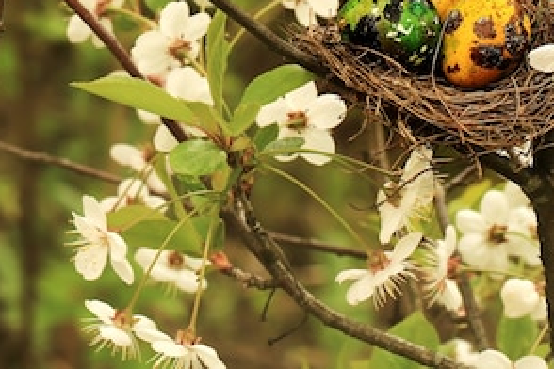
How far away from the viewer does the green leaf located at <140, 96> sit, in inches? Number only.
23.4
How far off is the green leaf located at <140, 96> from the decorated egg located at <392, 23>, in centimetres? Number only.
11.3
